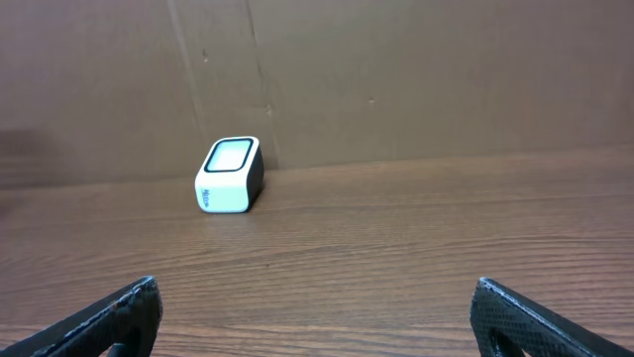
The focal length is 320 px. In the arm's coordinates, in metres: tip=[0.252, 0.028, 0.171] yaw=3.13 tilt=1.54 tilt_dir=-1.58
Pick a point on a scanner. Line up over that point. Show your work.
Scanner: at (229, 174)
Going straight down, the gripper lands: below the picture
Gap right in the picture ≈ -0.153 m
Gap up in the picture ≈ 0.384 m
Picture right, in the arm's axes = (cos(yaw), sin(yaw)) = (cos(3.13), sin(3.13)) = (-1.000, 0.012)
Picture up, in the arm's axes = (-sin(yaw), cos(yaw)) = (-0.012, -1.000)
Move = gap right * picture right + gap up * picture up = -0.153 * (-1.000, 0.012) + 0.384 * (-0.012, -1.000) = (0.148, -0.386) m
Goal = tip + move = (0.252, 0.028) + (0.148, -0.386) = (0.400, -0.358) m
Length of the move = sqrt(0.148^2 + (-0.386)^2) = 0.413 m
Already lined up (within 0.02 m)? 0.413 >= 0.02, so no
